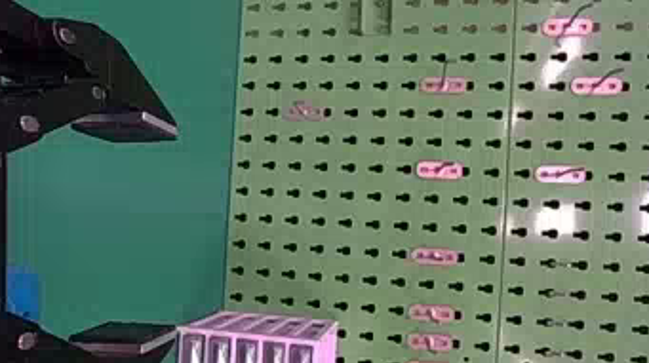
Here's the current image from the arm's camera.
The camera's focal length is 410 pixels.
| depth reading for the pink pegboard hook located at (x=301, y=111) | 75.0 centimetres |
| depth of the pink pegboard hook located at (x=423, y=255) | 71.4 centimetres |
